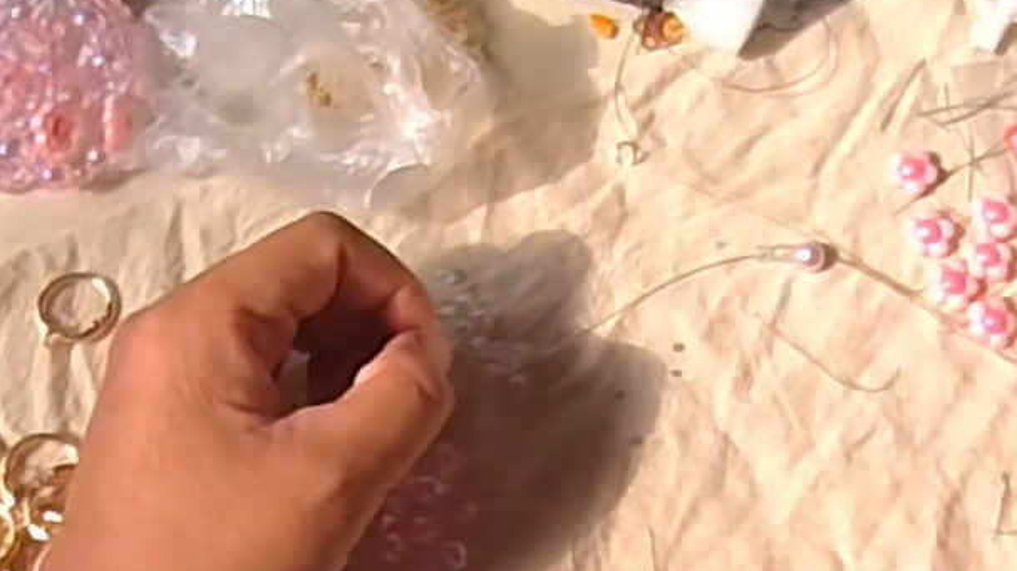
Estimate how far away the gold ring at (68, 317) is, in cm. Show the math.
Opposite edges: (35, 307), (123, 307)
True size ≈ 2.6 cm
Size in the image = 123 - 35 = 88 px
Focal length ≈ 1110 px
Depth = focal length · true size / size in the image = 1110 · 2.6 / 88 = 32.8 cm
